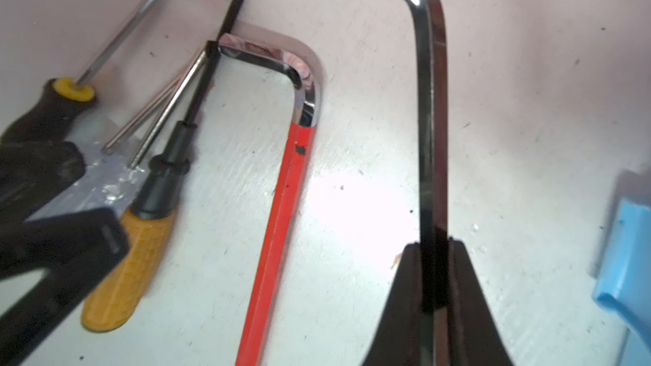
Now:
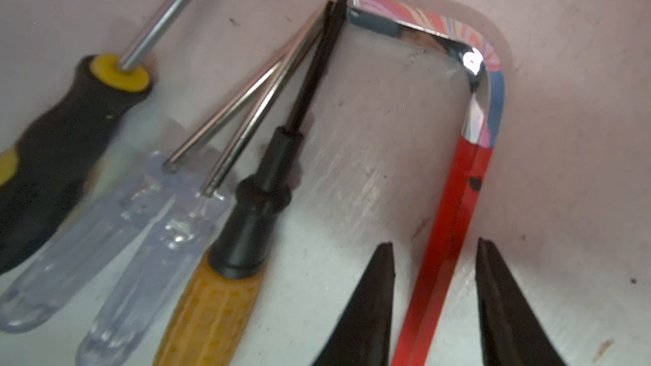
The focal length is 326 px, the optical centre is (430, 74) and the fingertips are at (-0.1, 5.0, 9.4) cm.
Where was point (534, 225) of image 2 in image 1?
[348, 178]
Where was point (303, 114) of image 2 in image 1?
[195, 112]
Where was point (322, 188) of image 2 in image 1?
[213, 162]
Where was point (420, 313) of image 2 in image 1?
[273, 240]
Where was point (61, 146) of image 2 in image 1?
[31, 137]
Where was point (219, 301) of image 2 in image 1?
[135, 234]
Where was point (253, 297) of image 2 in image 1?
[163, 237]
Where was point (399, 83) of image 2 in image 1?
[260, 91]
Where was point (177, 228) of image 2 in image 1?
[110, 191]
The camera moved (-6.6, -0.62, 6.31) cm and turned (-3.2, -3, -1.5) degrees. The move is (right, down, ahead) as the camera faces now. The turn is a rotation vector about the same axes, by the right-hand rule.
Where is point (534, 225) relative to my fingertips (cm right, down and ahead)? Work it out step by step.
Same point in image 1: (348, 178)
Lens distortion: small
With the camera's turn undone = (348, 178) rotated by (3.2, 3, 1.5) degrees = (365, 155)
Parallax in x = 365 - 534 = -169 px
Pixels from centre = 365 - 430 = -65 px
Depth = (focal length * move right - pixels from centre * move ahead) / parallax = (326 * (-6.6) - (-65) * 6.31) / (-169) = (-2151.6 - (-410.15)) / (-169) = -1741.45 / (-169) = 10.3 cm
Right of the camera: about 3.3 cm
Down from the camera: about 4.5 cm
From the fingertips = (right, down, depth) - fingertips = (3.3, 4.5, 10.3) - (-0.1, 5.0, 9.4) = (3.4, -0.5, 0.9) cm
Between the fingers? maybe
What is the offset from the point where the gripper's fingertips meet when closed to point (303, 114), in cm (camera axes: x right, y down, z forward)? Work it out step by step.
Same point in image 1: (195, 112)
Lens distortion: small
With the camera's turn undone = (195, 112) rotated by (3.2, 3, 1.5) degrees = (220, 87)
Parallax in x = 220 - 303 = -83 px
Pixels from centre = 220 - 430 = -210 px
Depth = (focal length * move right - pixels from centre * move ahead) / parallax = (326 * (-6.6) - (-210) * 6.31) / (-83) = (-2151.6 - (-1325.1)) / (-83) = -826.5 / (-83) = 10.0 cm
Right of the camera = (x - centre x) * depth / focal length = (303 - 430) * 10.0 / 326 = -3.9 cm
Down from the camera = (y - centre y) * depth / focal length = (114 - 74) * 10.0 / 326 = 1.2 cm
From the fingertips = (right, down, depth) - fingertips = (-3.9, 1.2, 10.0) - (-0.1, 5.0, 9.4) = (-3.8, -3.8, 0.6) cm
Between the fingers? no
